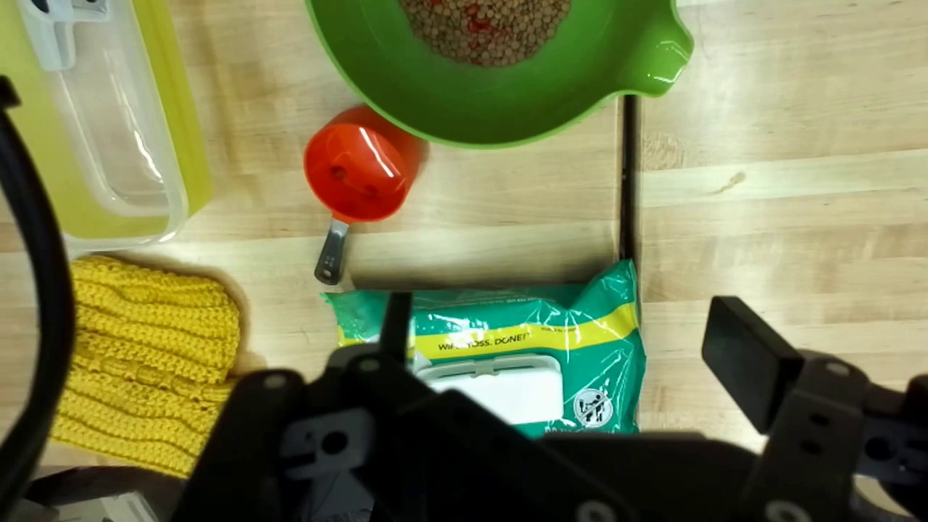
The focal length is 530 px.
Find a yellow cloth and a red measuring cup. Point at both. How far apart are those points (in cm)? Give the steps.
Yellow cloth: pixel (151, 347), depth ~ 44.6 cm
Red measuring cup: pixel (359, 170), depth ~ 38.2 cm
Gap in the image plane ~ 23.2 cm
Depth gap = 44.6 - 38.2 = 6.4 cm
Distance = sqrt(gap in the image plane**2 + depth gap**2) = sqrt(23.2**2 + 6.4**2) = 24.1 cm
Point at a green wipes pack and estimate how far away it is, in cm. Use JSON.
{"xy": [493, 326], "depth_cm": 38.0}
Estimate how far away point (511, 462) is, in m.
0.08
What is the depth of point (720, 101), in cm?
35.4
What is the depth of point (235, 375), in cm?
47.7
